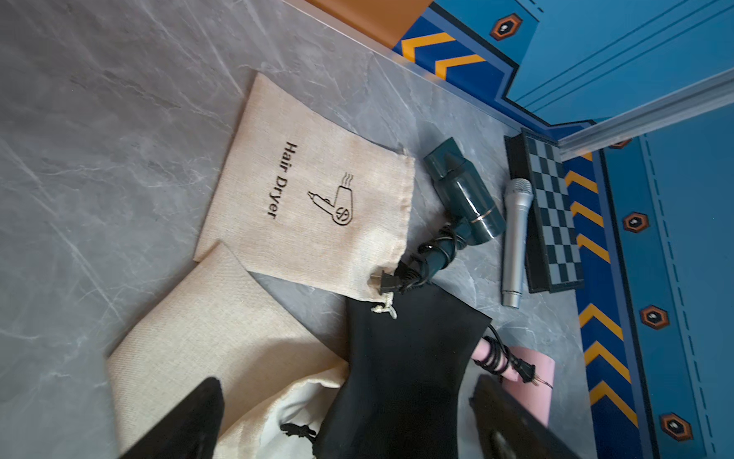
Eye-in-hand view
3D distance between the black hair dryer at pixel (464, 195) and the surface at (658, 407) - 62.5 cm
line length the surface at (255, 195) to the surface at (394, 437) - 31.9 cm
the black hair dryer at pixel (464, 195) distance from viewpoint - 43.5 cm
